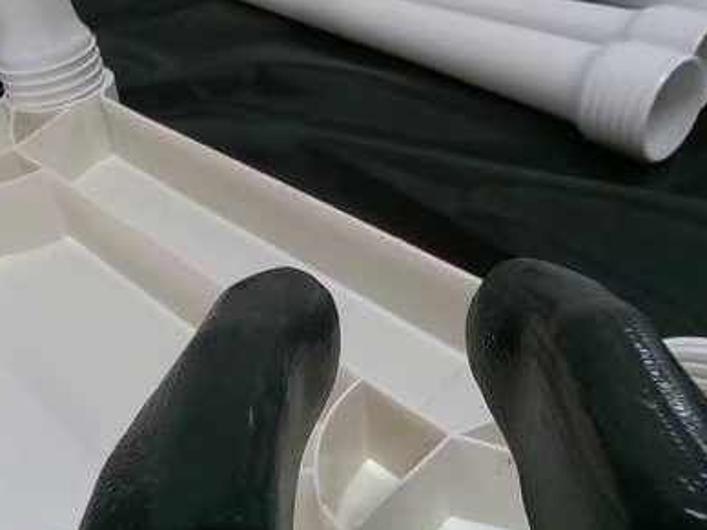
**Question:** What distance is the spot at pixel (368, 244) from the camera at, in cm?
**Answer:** 25.6 centimeters, roughly.

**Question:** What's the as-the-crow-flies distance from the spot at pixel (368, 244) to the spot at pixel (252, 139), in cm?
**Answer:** They're about 13.1 centimeters apart.

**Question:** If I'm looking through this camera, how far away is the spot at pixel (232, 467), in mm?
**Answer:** 60 millimeters from the camera.

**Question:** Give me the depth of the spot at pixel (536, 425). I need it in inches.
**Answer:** Approximately 3.1 inches.

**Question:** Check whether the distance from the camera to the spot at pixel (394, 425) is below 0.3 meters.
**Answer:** yes

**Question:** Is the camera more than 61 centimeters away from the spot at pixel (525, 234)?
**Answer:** no

